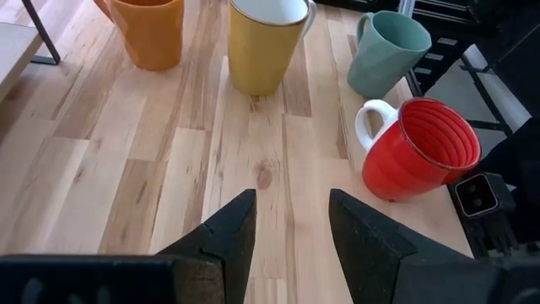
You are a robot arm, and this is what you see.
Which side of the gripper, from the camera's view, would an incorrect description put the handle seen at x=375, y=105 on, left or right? left
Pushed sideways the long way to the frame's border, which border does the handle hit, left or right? left
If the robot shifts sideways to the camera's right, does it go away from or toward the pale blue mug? toward
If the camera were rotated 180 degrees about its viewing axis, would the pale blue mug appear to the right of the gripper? no
